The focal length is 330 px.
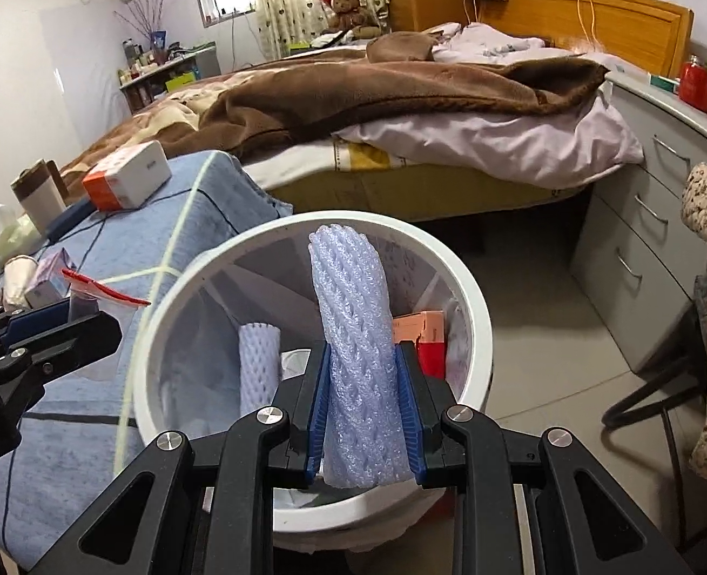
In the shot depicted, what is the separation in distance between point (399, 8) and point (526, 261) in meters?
1.92

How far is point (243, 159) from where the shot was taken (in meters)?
0.67

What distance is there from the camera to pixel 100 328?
0.10 m

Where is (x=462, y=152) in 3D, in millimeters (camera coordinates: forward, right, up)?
(562, 204, 251)

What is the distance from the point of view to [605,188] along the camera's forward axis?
22.56 inches

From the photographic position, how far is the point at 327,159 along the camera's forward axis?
622 millimetres

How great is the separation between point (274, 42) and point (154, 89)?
3.335ft

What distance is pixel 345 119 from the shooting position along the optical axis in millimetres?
617

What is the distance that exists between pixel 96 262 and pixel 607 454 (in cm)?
92.8

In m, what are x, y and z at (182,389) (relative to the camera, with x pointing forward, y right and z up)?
(0.219, -0.128, -0.078)

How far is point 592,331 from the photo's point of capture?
0.68 metres

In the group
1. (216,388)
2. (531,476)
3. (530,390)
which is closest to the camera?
(531,476)

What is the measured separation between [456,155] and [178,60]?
235.2 centimetres

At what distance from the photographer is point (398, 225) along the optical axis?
0.25 metres

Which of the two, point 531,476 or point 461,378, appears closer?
point 531,476

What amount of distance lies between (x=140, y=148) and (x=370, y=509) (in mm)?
496

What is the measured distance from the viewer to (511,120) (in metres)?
0.54

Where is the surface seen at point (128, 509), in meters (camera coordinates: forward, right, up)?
(0.047, -0.048, -0.048)

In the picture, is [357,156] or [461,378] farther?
[357,156]

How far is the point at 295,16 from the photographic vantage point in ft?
6.21

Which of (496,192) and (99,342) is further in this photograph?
(496,192)

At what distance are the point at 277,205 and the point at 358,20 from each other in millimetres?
2207

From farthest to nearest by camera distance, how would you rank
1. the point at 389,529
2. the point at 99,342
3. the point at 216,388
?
the point at 216,388 > the point at 389,529 > the point at 99,342
